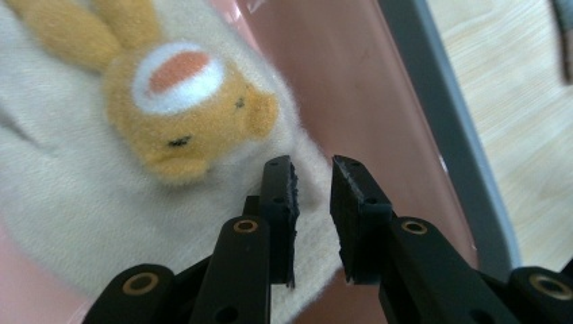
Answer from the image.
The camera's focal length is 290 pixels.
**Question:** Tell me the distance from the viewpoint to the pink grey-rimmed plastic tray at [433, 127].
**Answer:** around 3.7 in

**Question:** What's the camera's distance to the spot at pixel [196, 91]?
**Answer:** around 2.9 in

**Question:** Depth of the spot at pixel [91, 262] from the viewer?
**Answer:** around 2.9 in

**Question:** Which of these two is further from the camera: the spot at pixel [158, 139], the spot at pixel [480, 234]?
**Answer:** the spot at pixel [480, 234]

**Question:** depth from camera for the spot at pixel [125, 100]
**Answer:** around 2.9 in

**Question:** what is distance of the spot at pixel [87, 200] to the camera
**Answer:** around 2.9 in

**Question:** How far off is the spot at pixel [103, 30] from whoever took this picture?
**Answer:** around 3.3 in

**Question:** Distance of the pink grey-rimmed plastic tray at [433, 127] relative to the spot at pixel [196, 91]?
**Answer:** around 2.9 in

